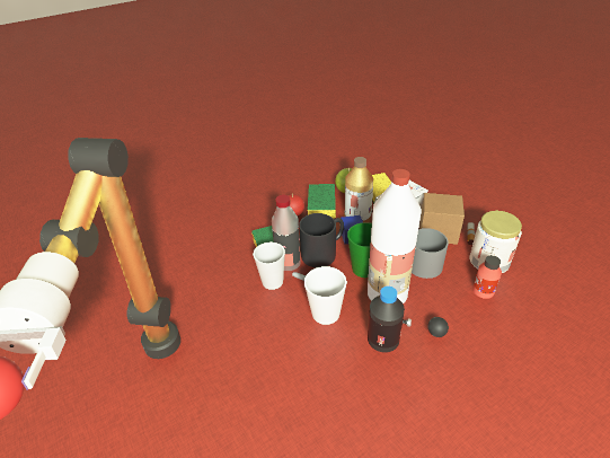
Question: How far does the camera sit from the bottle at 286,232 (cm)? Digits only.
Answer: 98.0

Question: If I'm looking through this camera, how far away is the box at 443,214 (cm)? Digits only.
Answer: 105.1

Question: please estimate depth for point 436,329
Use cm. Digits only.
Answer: 87.6

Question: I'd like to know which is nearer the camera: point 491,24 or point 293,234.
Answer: point 293,234

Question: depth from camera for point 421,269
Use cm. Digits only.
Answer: 100.7

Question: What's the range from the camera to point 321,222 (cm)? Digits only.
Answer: 107.3

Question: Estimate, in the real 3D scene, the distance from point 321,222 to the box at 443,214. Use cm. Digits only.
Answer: 28.4

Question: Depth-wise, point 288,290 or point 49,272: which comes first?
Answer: point 49,272

